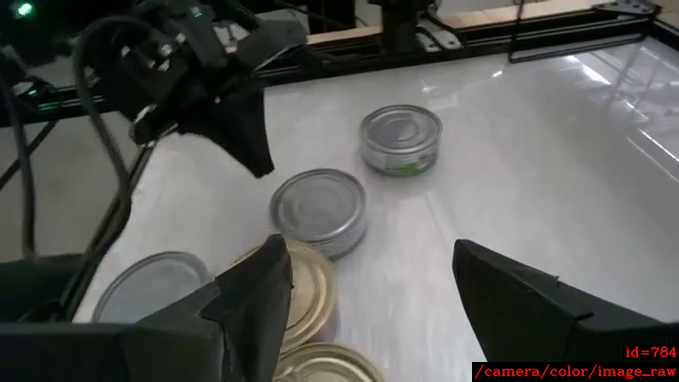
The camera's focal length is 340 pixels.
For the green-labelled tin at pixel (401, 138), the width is 8.2 centimeters.
